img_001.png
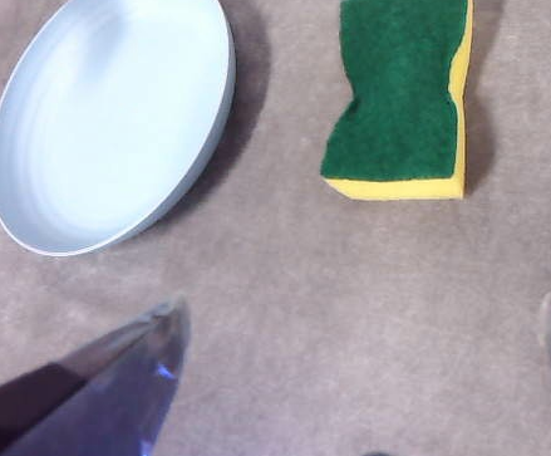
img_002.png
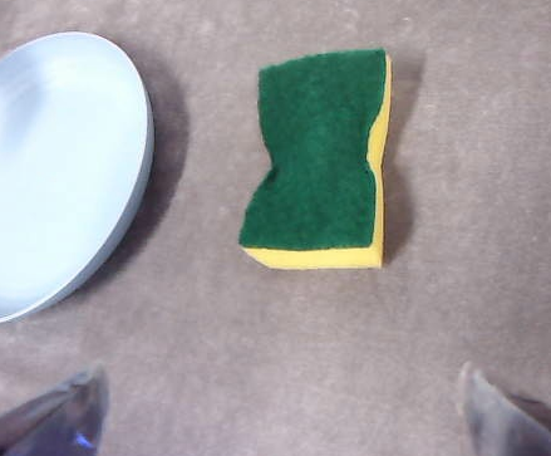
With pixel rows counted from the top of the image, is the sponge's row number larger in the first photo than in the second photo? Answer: No.
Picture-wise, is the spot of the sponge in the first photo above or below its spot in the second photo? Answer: Above.
